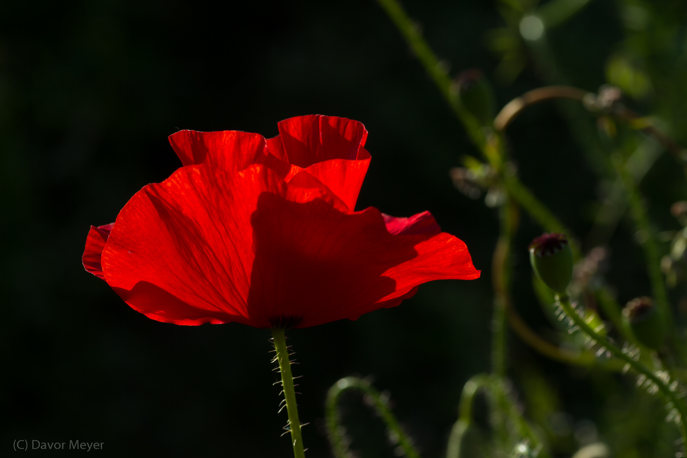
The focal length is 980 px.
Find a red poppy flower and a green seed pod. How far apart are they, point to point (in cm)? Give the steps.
Red poppy flower: at (267, 233), depth ~ 18.4 cm
Green seed pod: at (552, 260), depth ~ 20.2 cm
Offset across the image ~ 5.7 cm
Depth offset = 20.2 - 18.4 = 1.8 cm
Distance = sqrt(offset across the image**2 + depth offset**2) = sqrt(5.7**2 + 1.8**2) = 6.0 cm
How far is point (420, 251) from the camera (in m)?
0.185
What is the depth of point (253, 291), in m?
0.189
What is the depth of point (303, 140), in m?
0.206
